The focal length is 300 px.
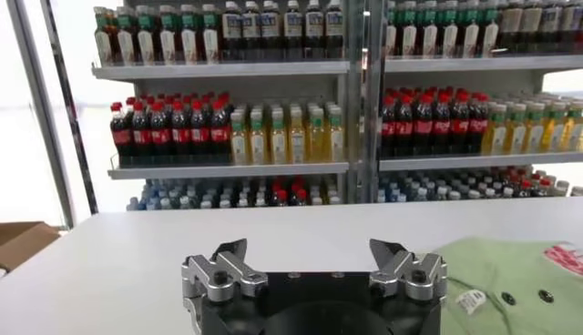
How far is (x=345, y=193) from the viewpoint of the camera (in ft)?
4.108

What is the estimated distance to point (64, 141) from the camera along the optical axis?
175.5 cm

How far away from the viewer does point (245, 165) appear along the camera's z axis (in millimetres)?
1126

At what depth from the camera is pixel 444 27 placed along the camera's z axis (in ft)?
3.463

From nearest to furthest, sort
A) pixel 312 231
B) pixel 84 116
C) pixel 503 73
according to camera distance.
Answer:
1. pixel 312 231
2. pixel 503 73
3. pixel 84 116

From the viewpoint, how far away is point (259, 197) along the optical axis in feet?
3.976

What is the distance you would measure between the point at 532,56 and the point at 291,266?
3.935 ft

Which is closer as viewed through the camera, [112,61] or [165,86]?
[112,61]

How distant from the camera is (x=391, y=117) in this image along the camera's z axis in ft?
3.621

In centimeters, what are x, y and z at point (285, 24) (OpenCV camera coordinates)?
(-2.0, -50.7, 102.5)

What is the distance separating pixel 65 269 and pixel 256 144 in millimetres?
753

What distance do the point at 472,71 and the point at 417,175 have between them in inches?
22.12

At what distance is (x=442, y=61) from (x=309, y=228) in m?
0.876

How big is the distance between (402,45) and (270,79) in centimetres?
57.4

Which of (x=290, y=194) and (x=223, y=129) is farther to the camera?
(x=290, y=194)

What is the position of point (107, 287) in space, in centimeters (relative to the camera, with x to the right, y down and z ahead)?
(-23.7, 14.8, 38.3)

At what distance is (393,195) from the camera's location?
4.061 feet

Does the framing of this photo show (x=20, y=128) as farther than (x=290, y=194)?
Yes

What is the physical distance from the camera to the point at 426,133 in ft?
3.691

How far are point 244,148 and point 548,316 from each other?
3.094 feet

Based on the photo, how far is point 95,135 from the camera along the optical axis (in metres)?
1.675

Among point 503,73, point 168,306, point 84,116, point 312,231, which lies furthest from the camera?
point 84,116

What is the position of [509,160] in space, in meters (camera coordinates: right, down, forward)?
(0.833, -0.045, 1.137)
